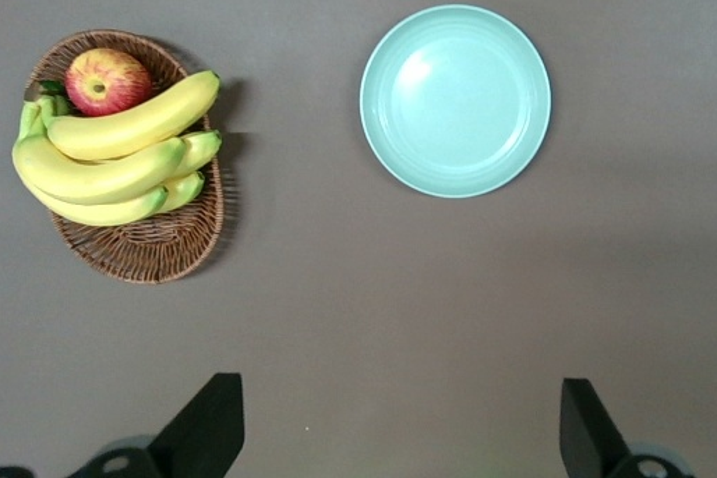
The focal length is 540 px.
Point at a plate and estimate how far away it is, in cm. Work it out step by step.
Location: (455, 87)
Opposite edges: (455, 4), (455, 197)
Apparent span = 197 - 4 = 193 px
Physical span: about 19.8 cm
Distance from the camera = focal length * physical span / apparent span = 540 * 19.8 / 193 = 55.4 cm
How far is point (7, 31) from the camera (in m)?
0.59
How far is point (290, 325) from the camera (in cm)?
65.2
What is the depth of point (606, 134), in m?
0.59
